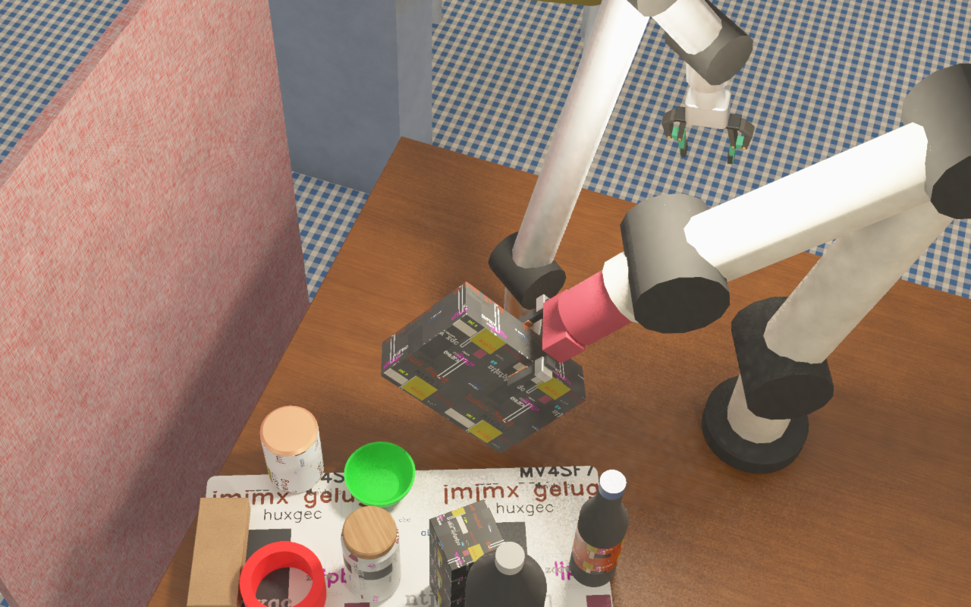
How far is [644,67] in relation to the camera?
312.2 cm

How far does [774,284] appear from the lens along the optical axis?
1913 millimetres

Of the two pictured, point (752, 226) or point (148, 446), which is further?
point (148, 446)

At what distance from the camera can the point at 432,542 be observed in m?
1.49

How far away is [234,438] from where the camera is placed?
93.99 inches

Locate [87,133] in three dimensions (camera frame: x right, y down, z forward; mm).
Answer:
(-486, -208, 1542)

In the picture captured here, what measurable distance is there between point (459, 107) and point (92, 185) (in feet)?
5.02

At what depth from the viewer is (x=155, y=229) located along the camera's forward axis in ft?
5.91

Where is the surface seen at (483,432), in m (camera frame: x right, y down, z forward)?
(-0.002, 0.167, 1.636)

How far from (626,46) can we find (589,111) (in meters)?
0.10

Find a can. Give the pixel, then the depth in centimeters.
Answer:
(292, 448), 159.5 centimeters

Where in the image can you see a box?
(459,549)

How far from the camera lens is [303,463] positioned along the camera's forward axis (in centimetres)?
162.0

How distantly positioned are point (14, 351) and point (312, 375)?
1.381 ft

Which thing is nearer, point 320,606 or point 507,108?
point 320,606

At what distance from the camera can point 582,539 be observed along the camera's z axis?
1532mm

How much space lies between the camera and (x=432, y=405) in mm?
1597

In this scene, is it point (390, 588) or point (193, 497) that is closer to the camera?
point (390, 588)

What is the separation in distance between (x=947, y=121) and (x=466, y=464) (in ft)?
2.55
